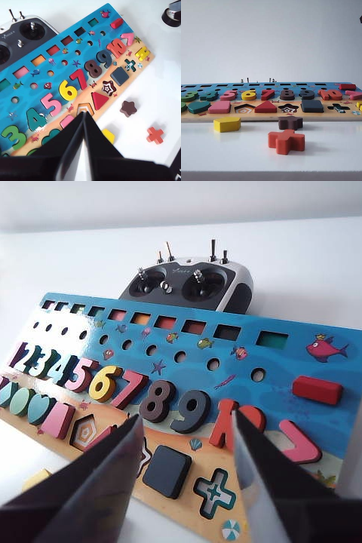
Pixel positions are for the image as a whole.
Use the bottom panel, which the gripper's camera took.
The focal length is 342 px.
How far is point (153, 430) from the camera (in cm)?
30.8
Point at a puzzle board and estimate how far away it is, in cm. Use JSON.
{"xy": [278, 369], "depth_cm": 27.5}
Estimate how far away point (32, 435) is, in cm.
37.6
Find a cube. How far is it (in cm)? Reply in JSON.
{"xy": [166, 470], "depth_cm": 27.7}
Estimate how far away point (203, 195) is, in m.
0.608
